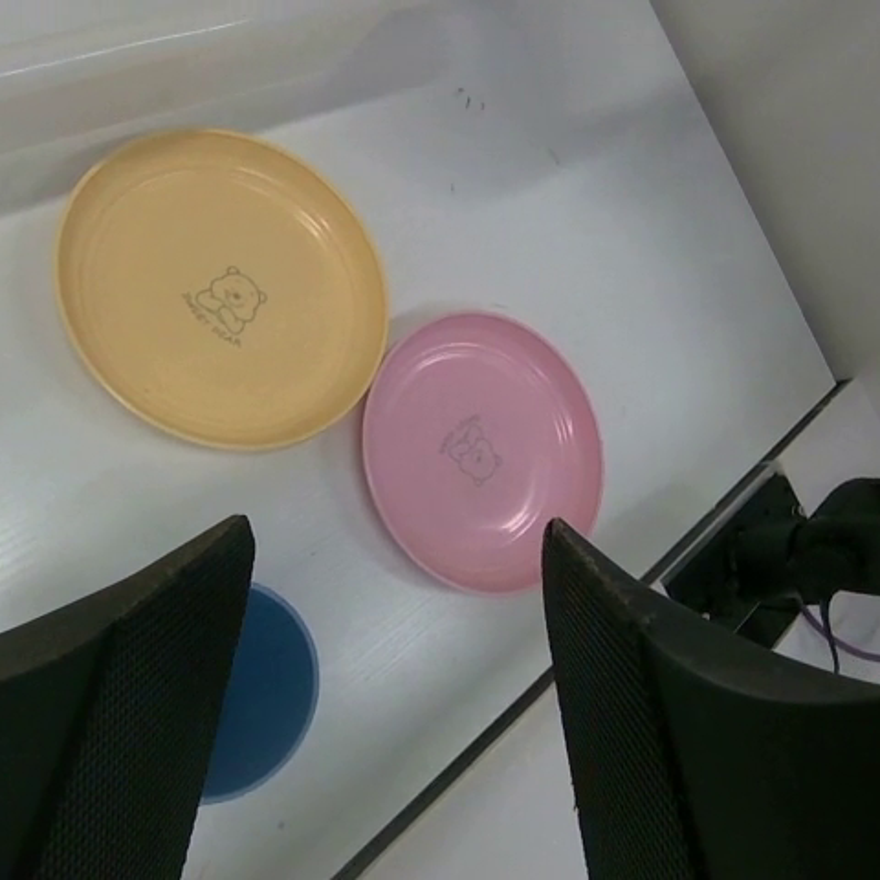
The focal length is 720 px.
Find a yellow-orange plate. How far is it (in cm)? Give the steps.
Position in the image: (220, 279)
Edges: (57, 289), (384, 289)
Apparent span = 384 - 57 = 327 px
Actual span ~ 19.7 cm
Distance = focal length * actual span / apparent span = 720 * 19.7 / 327 = 43.4 cm
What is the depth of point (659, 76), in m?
0.703
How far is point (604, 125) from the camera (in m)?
0.647
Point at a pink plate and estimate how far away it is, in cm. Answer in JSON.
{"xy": [481, 422], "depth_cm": 52.0}
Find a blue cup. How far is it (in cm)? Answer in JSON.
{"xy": [272, 692], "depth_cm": 31.7}
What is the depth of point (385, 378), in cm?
48.4
